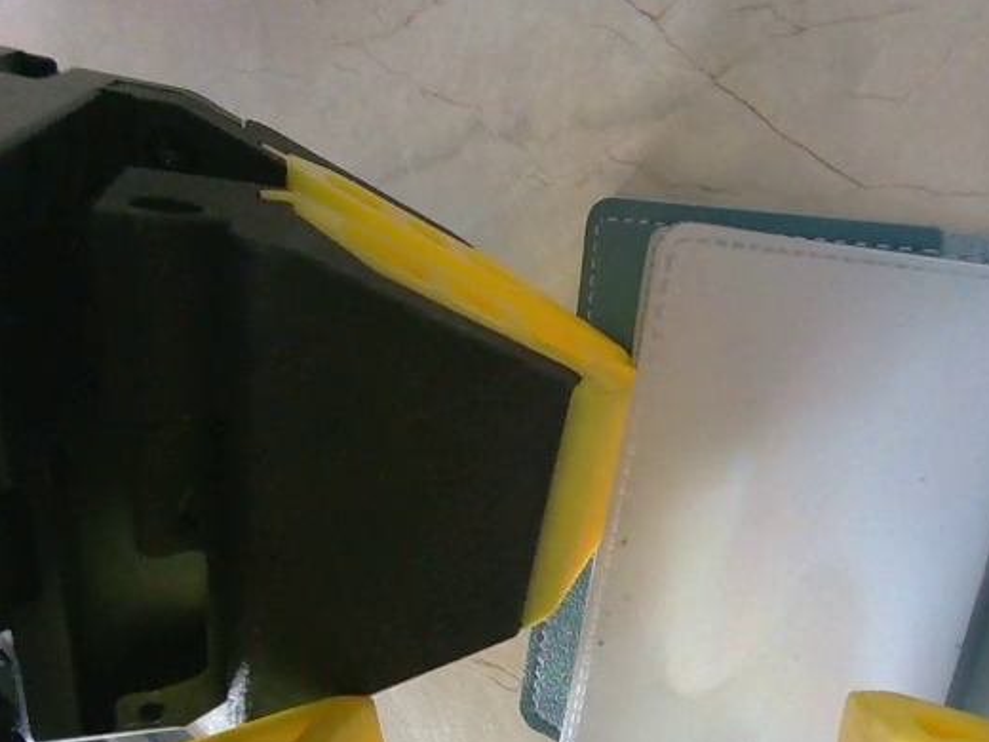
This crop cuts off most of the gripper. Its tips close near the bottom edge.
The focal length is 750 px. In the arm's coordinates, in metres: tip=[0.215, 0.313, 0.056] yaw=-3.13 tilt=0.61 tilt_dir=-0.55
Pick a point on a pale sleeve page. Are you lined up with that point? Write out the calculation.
Pale sleeve page: at (833, 526)
Going straight down, the gripper lands at: (727, 626)
Gap right in the image: about 0.017 m
Gap up in the image: about 0.020 m
Image right, in the arm's axes = (cos(yaw), sin(yaw)) = (cos(-3.13), sin(-3.13)) = (-1.000, -0.012)
Image up, in the arm's axes = (-sin(yaw), cos(yaw)) = (0.012, -1.000)
Move = gap right * image right + gap up * image up = 0.017 * (-1.000, -0.012) + 0.020 * (0.012, -1.000) = (-0.017, -0.020) m
Goal = tip + move = (0.215, 0.313) + (-0.017, -0.020) = (0.198, 0.293) m
Distance to move = sqrt((-0.017)^2 + (-0.020)^2) = 0.026 m
Lined up (within 0.02 m)? 0.026 >= 0.02, so no
